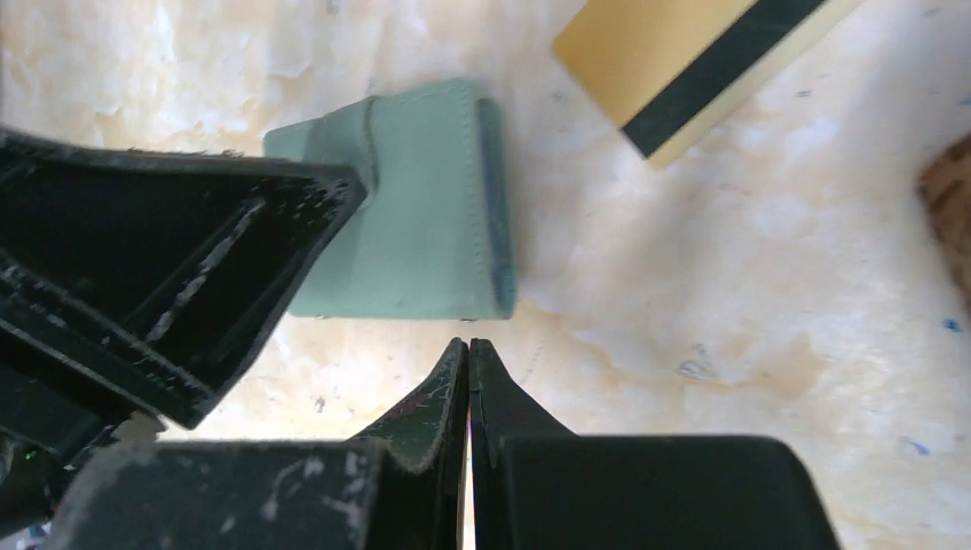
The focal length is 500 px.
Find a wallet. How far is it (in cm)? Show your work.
Position in the image: (416, 260)
Endpoints: (379, 96), (399, 318)
Size in pixels = √((399 - 379)² + (318 - 96)²) = 223 px
Physical size ≈ 7.7 cm
Depth = focal length · physical size / size in pixels = 500 · 7.7 / 223 = 17.3 cm
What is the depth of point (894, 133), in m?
0.122
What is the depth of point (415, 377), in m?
0.210
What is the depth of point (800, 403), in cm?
14.3
